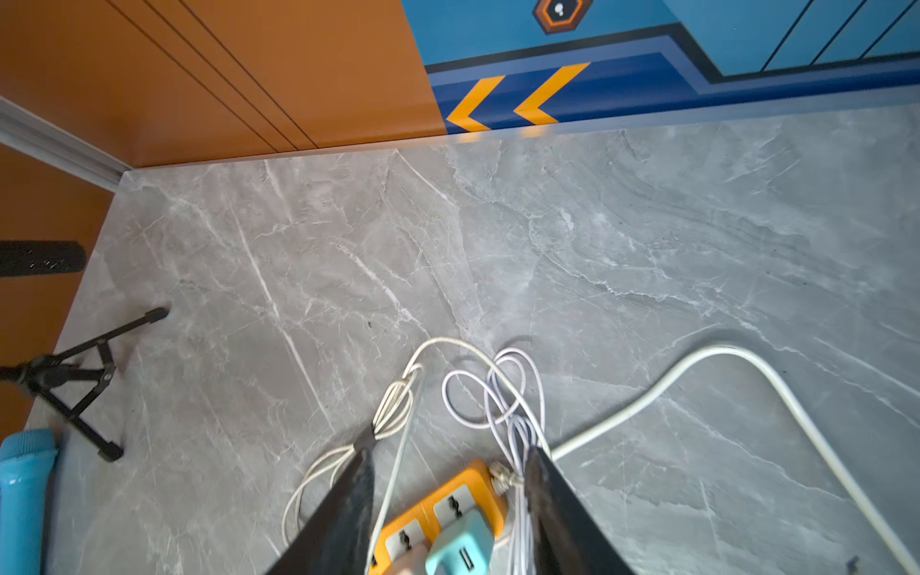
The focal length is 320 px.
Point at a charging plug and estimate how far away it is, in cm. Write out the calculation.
Position in the image: (465, 544)
Edge pixels: (435, 541), (494, 541)
Apparent span = 494 - 435 = 59 px
True span: about 4.2 cm
Distance = focal length * true span / apparent span = 320 * 4.2 / 59 = 22.8 cm
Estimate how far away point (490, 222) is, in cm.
35.9
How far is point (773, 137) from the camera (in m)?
0.31
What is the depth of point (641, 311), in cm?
29.6
